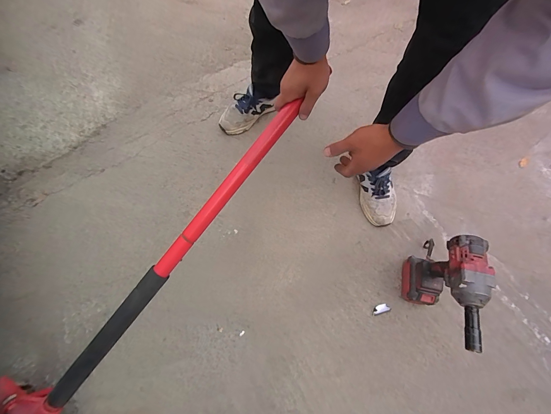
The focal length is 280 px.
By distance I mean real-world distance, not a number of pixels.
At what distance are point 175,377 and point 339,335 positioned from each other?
446 mm

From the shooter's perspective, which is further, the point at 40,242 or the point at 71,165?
the point at 71,165

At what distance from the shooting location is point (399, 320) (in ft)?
2.580

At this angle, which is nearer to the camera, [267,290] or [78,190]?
[267,290]

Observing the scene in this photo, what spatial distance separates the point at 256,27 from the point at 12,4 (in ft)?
4.159

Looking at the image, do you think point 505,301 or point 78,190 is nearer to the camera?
point 505,301

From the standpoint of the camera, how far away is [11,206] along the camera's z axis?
0.920m

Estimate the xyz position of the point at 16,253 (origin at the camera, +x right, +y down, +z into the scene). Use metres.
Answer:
(-0.782, 0.140, 0.849)

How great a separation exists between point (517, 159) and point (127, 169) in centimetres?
134.9

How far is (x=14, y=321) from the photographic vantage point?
0.778 meters

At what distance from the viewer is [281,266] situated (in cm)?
83.0

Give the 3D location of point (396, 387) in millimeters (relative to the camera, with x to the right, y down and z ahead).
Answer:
(313, 463, 723)

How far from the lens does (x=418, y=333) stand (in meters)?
0.771

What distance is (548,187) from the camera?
949 millimetres

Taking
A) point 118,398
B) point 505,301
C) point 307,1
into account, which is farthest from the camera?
point 505,301

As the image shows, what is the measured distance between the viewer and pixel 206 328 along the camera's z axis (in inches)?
30.39

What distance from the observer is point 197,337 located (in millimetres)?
764

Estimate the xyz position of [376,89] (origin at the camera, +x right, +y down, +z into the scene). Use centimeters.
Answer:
(39.4, -45.9, 109.7)

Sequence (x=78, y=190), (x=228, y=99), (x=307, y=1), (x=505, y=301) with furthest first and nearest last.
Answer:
(x=228, y=99), (x=78, y=190), (x=505, y=301), (x=307, y=1)

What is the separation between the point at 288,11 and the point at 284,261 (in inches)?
24.49

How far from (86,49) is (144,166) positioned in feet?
2.152

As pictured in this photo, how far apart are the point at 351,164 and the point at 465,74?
219 millimetres

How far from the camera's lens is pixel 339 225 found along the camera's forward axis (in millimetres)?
884
